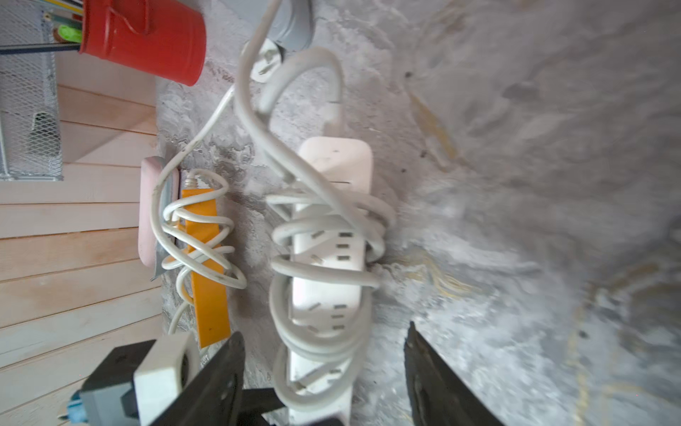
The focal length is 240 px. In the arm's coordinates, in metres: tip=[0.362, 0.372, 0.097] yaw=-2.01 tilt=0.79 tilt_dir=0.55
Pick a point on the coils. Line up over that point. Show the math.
Coils: at (306, 227)
Spot straight below the gripper: (408, 286)
Gap right in the picture ≈ -0.027 m
Gap up in the picture ≈ 0.040 m
Picture right, in the arm's axes = (cos(yaw), sin(yaw)) = (cos(-2.01), sin(-2.01)) = (-0.425, -0.905)
Picture up, in the arm's axes = (-sin(yaw), cos(yaw)) = (0.905, -0.425)
Move = gap right × picture right + gap up × picture up = -0.027 × (-0.425, -0.905) + 0.040 × (0.905, -0.425) = (0.048, 0.007) m
Target = tip + move = (0.362, 0.372) + (0.048, 0.007) = (0.410, 0.379) m
Length of the move = √(0.048² + 0.007²) = 0.049 m
Already lined up (within 0.02 m)? 0.049 ≥ 0.02, so no
